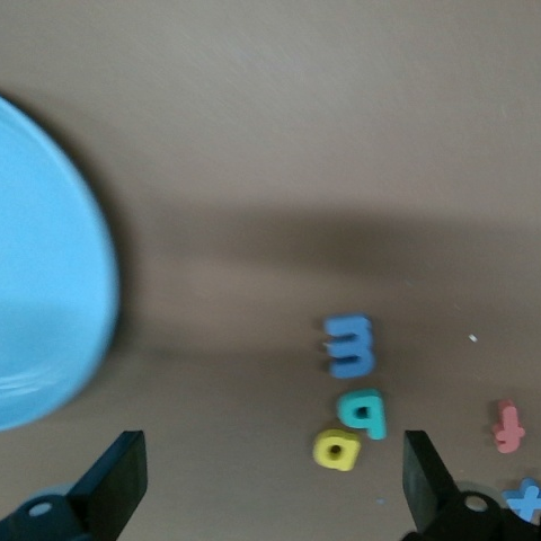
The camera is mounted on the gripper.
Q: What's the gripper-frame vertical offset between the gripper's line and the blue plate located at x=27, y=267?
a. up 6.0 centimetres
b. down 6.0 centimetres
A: a
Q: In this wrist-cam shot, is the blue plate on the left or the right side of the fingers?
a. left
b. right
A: a
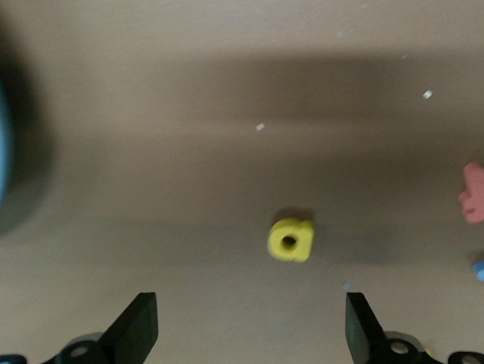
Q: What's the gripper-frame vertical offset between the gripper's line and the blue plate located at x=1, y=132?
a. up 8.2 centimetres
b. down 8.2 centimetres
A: a
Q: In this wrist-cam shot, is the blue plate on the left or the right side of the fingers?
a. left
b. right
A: a
